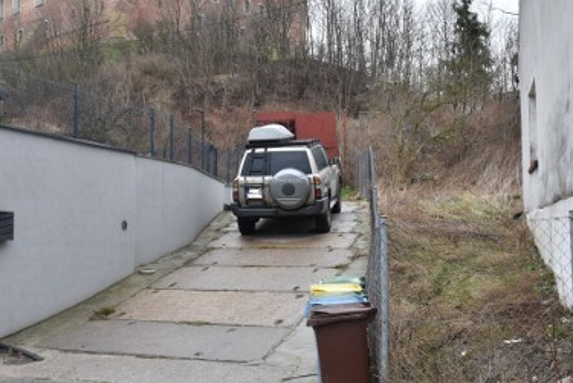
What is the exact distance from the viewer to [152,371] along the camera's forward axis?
778cm

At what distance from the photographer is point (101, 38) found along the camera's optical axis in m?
51.7

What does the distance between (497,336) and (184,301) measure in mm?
5672

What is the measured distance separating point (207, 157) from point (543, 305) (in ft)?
44.5

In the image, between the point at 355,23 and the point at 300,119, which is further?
the point at 355,23

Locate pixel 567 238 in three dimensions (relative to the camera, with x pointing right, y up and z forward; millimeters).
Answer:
(2905, -488, 7419)

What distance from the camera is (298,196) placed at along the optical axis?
14.8m

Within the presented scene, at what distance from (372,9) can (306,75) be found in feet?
19.6

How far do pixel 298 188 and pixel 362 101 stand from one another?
71.1 feet

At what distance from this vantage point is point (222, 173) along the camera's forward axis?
2236 cm

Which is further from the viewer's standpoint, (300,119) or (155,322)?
(300,119)

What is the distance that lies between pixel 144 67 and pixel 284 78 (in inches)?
358

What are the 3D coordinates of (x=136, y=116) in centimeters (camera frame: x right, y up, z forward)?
(-305, 153, 1467)

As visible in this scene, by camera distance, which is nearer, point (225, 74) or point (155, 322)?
point (155, 322)

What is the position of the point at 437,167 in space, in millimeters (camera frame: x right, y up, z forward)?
(4827, 783, 22885)

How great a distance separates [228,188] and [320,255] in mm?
8141

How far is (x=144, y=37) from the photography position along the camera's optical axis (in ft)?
156

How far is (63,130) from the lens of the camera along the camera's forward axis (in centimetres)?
1168

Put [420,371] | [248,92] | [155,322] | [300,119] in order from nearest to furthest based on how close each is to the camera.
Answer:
[420,371] → [155,322] → [300,119] → [248,92]

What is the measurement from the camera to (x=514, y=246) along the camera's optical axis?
10.6 m

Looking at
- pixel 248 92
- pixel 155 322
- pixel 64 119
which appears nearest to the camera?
pixel 155 322

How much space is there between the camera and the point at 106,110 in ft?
46.3

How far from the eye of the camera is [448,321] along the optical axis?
7.29m
